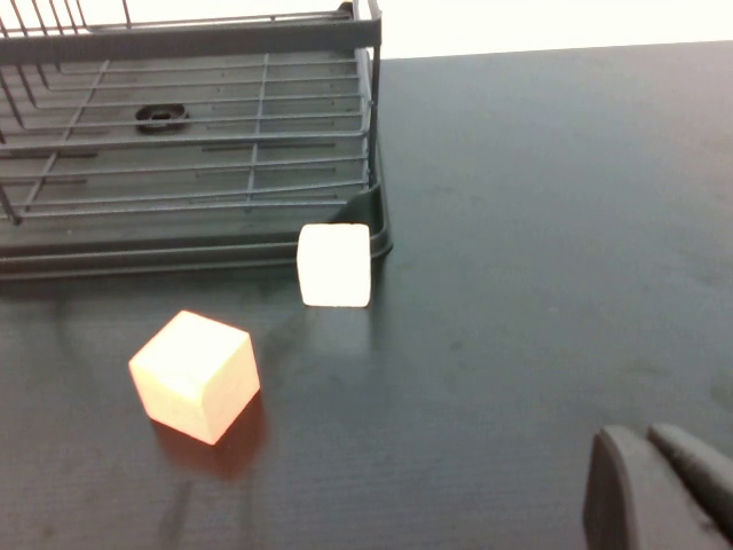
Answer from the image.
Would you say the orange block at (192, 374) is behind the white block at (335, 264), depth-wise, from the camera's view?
No.

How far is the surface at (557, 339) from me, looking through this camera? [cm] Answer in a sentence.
From the viewpoint of this photo, the surface at (557, 339) is 36.8 cm away.

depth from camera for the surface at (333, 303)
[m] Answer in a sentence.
Looking through the camera, the surface at (333, 303) is about 0.389 m away.

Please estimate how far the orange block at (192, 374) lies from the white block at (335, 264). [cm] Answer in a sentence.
A string stretched from the orange block at (192, 374) to the white block at (335, 264) would measure 10.7 cm.

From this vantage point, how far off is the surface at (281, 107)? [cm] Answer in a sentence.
From the lens, the surface at (281, 107) is about 55.3 cm away.

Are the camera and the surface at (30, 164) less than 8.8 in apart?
No.

